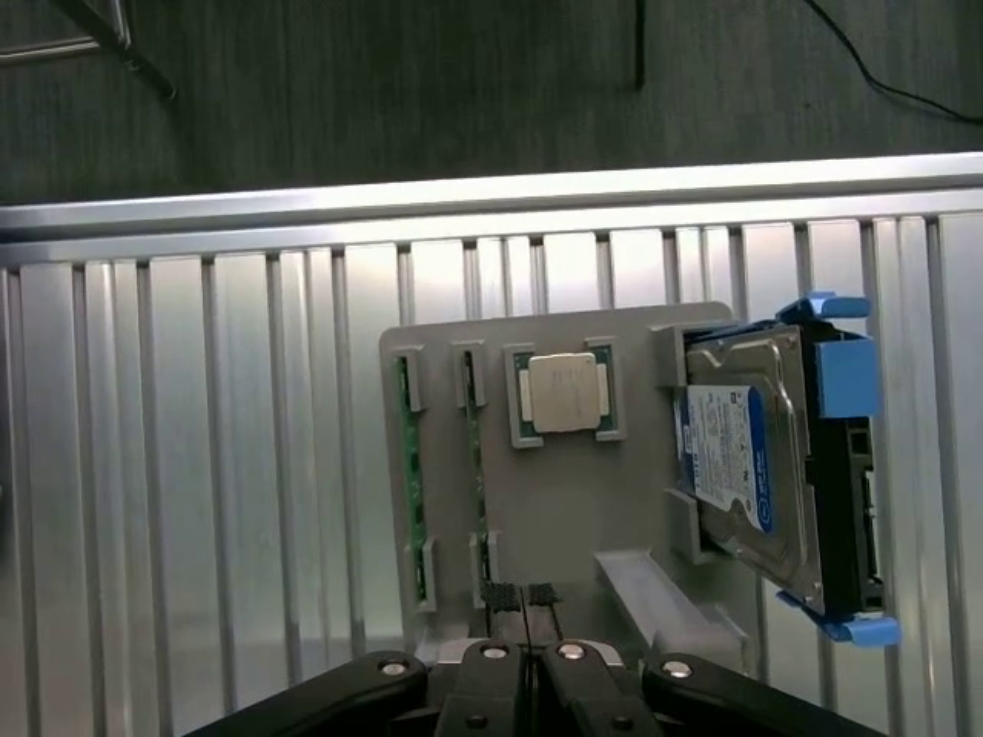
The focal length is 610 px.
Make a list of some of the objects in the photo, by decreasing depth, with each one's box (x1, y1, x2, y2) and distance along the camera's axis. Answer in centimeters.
black cable: [52, 0, 177, 103], 113.6 cm
gray plastic tray: [379, 302, 759, 646], 35.3 cm
green memory module: [462, 350, 492, 582], 34.4 cm
green memory module: [396, 356, 429, 602], 34.0 cm
computer processor chip: [527, 353, 602, 433], 34.0 cm
hard disk drive: [676, 298, 883, 620], 22.8 cm

